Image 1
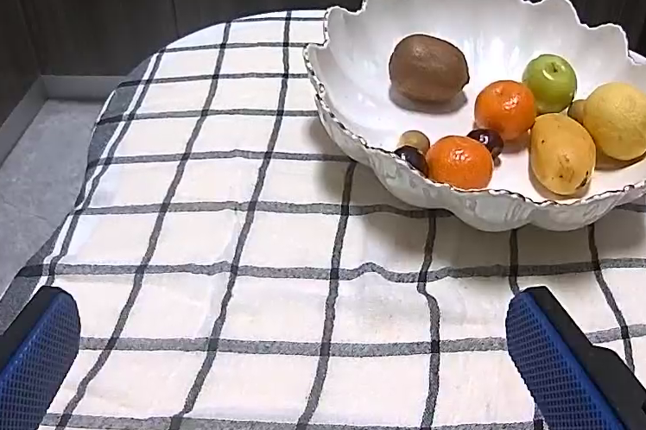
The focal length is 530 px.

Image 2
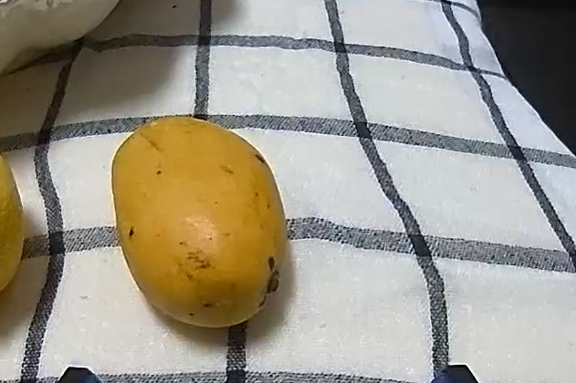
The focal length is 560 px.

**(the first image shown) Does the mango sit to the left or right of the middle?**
right

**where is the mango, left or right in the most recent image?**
left

